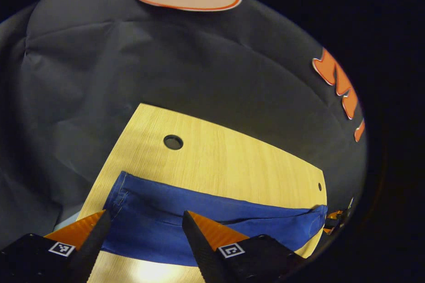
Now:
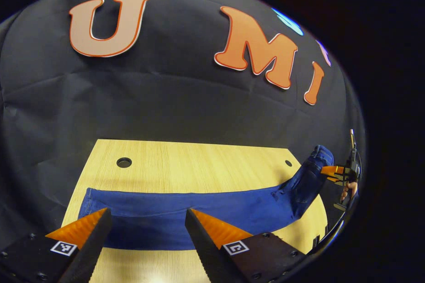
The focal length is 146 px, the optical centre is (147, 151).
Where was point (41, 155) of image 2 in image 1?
[65, 113]
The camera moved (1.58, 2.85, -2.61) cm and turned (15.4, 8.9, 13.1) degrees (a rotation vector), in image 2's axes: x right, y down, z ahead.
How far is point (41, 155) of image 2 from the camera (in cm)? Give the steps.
Match in image 1: (65, 113)
Lens distortion: too large to triangulate
Estimated depth: about 49.6 cm
